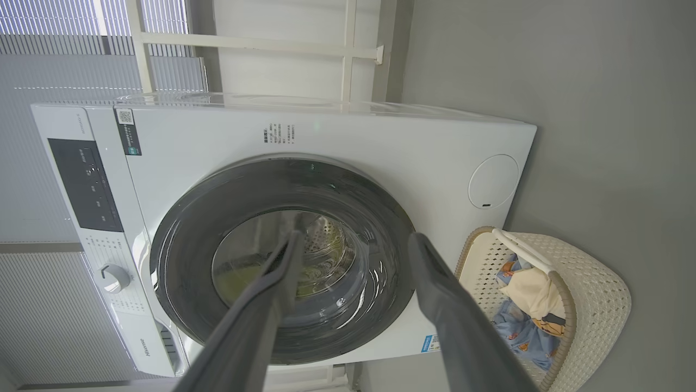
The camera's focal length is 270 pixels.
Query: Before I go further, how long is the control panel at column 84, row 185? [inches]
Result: roughly 5.6in
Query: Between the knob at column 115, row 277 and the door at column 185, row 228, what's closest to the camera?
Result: the door
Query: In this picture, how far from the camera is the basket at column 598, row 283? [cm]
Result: roughly 33.0cm
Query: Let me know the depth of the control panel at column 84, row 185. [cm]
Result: roughly 38.3cm
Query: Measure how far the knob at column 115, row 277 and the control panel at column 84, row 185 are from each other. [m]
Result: roughly 0.172m
